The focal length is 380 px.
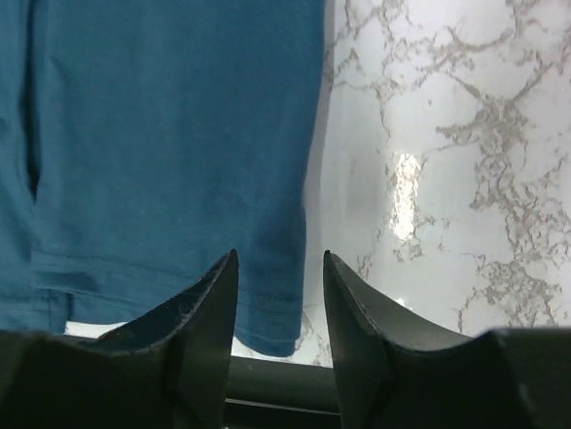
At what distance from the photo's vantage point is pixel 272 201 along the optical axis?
16.2cm

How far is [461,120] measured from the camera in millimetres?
153

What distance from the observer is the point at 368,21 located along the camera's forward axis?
0.497 ft

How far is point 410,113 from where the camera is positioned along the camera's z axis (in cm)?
15.5

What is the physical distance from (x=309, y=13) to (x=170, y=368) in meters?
0.139

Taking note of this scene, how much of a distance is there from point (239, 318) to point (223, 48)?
118mm

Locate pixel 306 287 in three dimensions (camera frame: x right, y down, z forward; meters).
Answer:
(0.010, 0.034, 0.177)

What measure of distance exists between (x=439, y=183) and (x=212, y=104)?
10.2 cm

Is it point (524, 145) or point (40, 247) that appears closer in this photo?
point (524, 145)

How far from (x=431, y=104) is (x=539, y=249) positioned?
0.075 m

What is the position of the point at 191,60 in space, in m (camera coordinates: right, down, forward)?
(-0.040, -0.066, 0.161)

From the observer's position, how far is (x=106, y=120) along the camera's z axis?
0.169 meters

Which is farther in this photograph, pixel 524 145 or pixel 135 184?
pixel 135 184

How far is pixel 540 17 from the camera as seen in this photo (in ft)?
0.464

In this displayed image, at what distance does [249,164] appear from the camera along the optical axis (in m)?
0.163

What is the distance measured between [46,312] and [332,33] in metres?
0.188

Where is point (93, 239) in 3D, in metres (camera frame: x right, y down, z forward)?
(-0.091, 0.012, 0.179)

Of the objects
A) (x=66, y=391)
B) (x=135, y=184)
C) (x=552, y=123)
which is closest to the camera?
(x=66, y=391)

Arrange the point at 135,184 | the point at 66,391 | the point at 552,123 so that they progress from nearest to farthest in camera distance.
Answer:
the point at 66,391 < the point at 552,123 < the point at 135,184

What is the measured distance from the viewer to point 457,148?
0.155 metres

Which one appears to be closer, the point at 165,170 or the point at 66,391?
the point at 66,391

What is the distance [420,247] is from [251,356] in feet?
0.317

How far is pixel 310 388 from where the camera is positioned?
0.187 m
